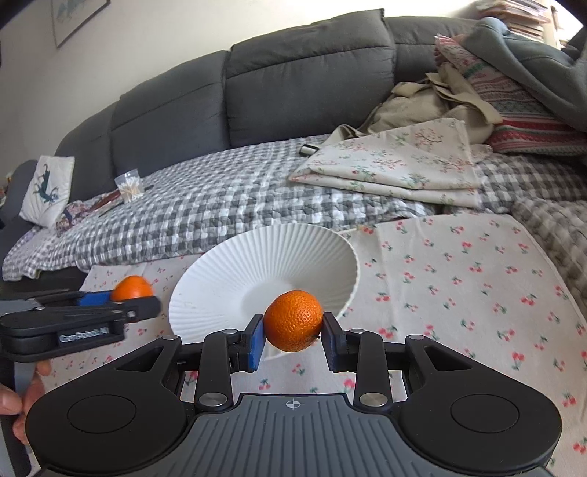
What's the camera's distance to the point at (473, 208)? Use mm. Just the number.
328

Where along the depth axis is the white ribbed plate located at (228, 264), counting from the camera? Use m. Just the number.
0.351

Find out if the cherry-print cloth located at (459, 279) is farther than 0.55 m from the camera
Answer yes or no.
No

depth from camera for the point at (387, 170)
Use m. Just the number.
0.403

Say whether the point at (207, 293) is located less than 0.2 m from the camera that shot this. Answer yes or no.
No

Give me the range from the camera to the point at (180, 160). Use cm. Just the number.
89.1

